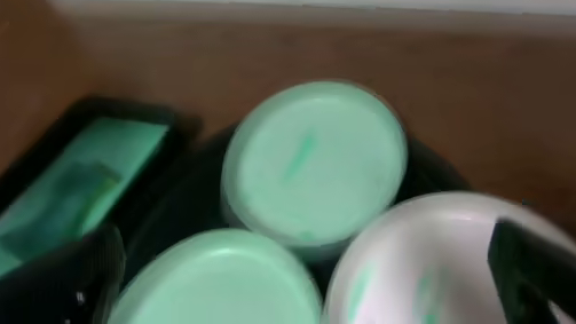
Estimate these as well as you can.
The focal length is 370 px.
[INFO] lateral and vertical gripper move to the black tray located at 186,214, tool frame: left: 12.1 cm; down: 18.7 cm
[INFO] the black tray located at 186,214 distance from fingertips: 32.9 cm
